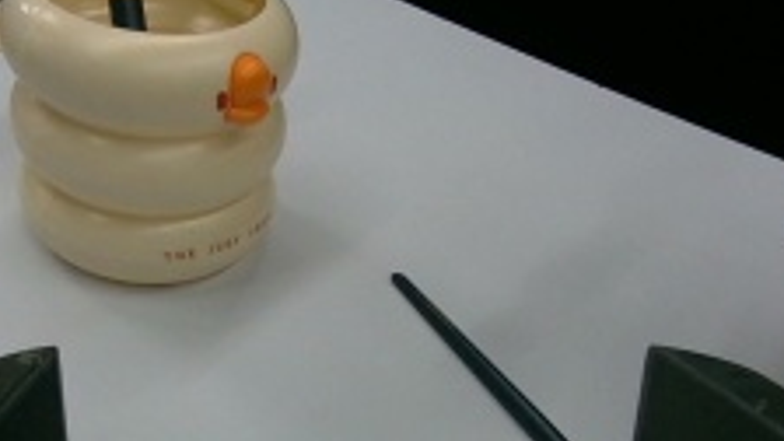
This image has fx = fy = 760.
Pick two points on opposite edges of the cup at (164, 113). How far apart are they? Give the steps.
Real span ~ 9.7 cm
Endpoints: (12, 113), (285, 113)
Span in pixels = 285 - 12 = 273 px
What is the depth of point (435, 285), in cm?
32.4
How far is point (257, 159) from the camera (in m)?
0.28
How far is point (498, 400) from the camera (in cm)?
27.9
